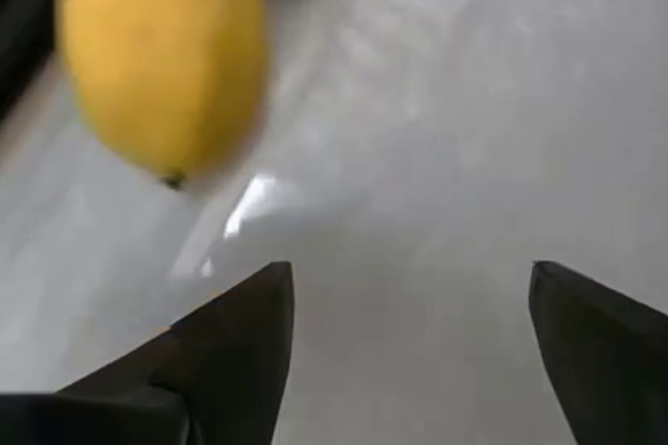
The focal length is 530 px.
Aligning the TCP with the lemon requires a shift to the left.
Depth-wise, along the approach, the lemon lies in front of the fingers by 0.023 m.
